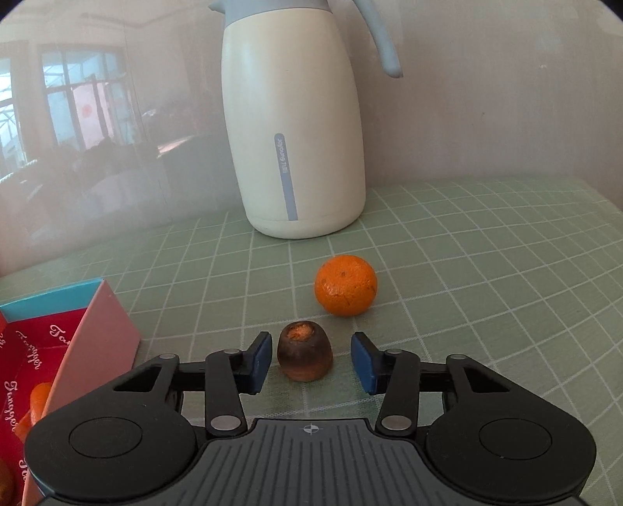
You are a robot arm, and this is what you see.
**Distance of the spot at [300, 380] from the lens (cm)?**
About 15.1 cm.

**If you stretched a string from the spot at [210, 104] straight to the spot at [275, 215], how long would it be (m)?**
About 0.186 m.

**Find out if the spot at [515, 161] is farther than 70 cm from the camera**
No.

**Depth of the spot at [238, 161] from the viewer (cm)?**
About 25.0 cm.

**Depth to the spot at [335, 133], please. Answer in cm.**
About 22.8 cm.

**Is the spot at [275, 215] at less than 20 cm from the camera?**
No.

